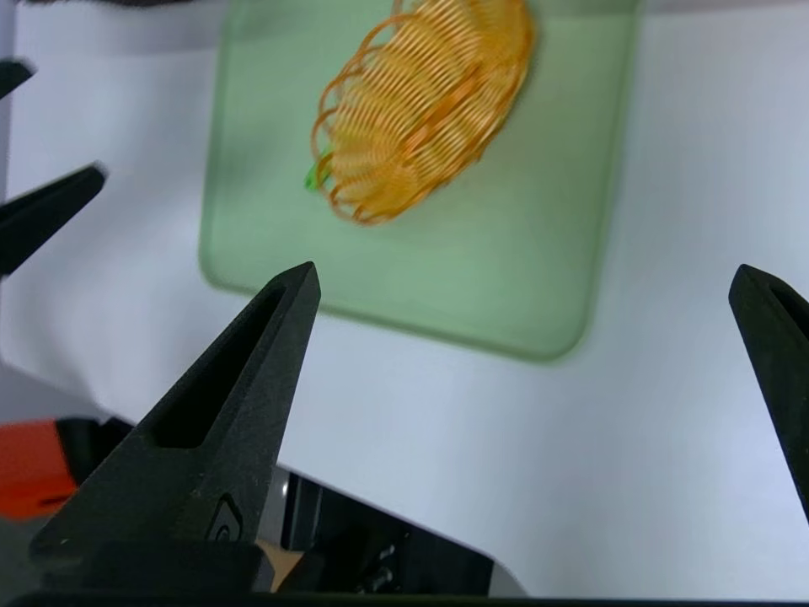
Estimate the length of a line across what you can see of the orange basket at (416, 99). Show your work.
True size: about 10.9 cm
Edge pixels: (358, 50), (484, 148)
Apparent size = sqrt((484 - 358)^2 + (148 - 50)^2) = 160 px
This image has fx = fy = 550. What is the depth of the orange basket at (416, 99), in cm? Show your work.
Distance = focal length * true size / apparent size = 550 * 10.9 / 160 = 37.5 cm
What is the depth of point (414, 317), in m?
0.410
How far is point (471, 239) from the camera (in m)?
0.387
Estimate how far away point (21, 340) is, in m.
0.698
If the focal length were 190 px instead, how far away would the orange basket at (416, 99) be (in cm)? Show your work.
Distance = focal length * true size / apparent size = 190 * 10.9 / 160 = 12.9 cm
